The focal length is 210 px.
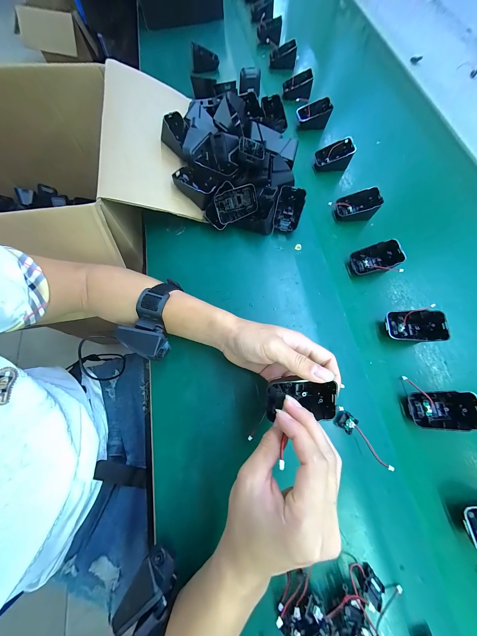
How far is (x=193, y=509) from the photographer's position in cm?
23.9

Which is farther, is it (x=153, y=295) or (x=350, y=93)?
(x=350, y=93)

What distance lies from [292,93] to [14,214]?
622 millimetres

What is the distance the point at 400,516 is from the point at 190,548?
0.797 ft

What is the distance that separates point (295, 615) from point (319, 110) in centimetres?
77.5

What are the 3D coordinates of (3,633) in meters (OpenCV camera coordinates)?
(-0.828, 1.112, 0.736)

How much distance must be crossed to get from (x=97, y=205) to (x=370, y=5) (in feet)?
3.98

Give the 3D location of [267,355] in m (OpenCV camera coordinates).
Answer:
(0.028, 0.037, 0.206)

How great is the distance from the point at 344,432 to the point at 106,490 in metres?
0.37

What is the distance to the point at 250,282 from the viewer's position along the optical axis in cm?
33.9

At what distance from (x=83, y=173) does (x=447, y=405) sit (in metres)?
0.93

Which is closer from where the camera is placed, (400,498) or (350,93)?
(400,498)

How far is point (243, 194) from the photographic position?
34.6 cm

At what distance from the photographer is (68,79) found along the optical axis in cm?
41.0

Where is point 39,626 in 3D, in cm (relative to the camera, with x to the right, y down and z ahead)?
(-70.8, 109.8, 74.4)

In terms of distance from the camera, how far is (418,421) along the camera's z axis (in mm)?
275

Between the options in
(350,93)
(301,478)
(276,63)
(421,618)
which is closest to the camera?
(301,478)

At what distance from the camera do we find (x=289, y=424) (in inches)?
6.59

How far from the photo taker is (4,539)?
194 millimetres

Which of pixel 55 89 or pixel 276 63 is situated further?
pixel 276 63

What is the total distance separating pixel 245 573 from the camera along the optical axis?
0.501ft

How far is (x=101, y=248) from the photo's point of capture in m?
0.35

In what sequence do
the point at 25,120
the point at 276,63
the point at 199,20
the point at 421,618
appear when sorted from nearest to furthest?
the point at 421,618, the point at 25,120, the point at 276,63, the point at 199,20
